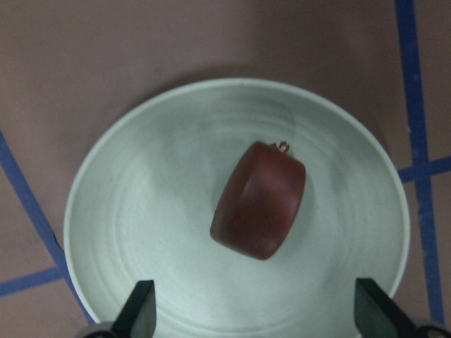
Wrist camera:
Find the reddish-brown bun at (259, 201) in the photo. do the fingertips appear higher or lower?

lower

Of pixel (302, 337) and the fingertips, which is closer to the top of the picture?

the fingertips

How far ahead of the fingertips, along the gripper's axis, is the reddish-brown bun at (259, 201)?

0.8cm

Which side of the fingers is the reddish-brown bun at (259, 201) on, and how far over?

0.4cm to the right

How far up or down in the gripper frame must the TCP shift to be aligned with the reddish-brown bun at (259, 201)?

4.1cm up

